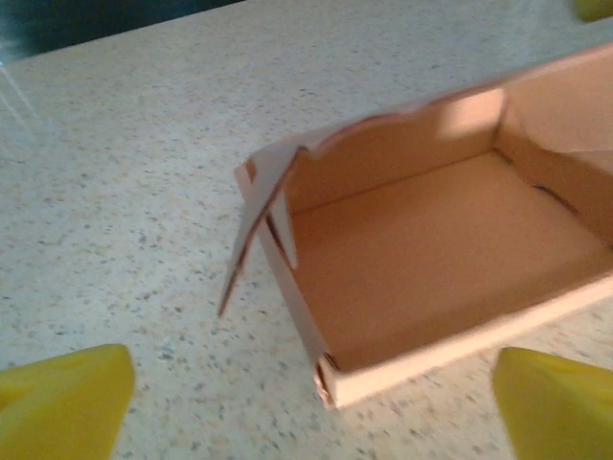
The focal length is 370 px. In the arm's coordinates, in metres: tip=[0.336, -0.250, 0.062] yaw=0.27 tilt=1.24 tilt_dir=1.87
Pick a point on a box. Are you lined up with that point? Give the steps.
Box: pixel (428, 230)
Where the gripper would land if lowered straight down: (322, 430)
Gap right in the image ~ 0.054 m
Gap up in the image ~ 0.089 m
Image right, in the arm's axes = (cos(yaw), sin(yaw)) = (cos(0.27), sin(0.27)) = (0.964, 0.267)
Image up, in the arm's axes = (-sin(yaw), cos(yaw)) = (-0.267, 0.964)
Move = gap right * image right + gap up * image up = 0.054 * (0.964, 0.267) + 0.089 * (-0.267, 0.964) = (0.028, 0.100) m
Goal = tip + move = (0.336, -0.250) + (0.028, 0.100) = (0.364, -0.150) m
Length of the move = sqrt(0.028**2 + 0.100**2) = 0.104 m
Lined up (within 0.02 m)? 0.104 >= 0.02, so no
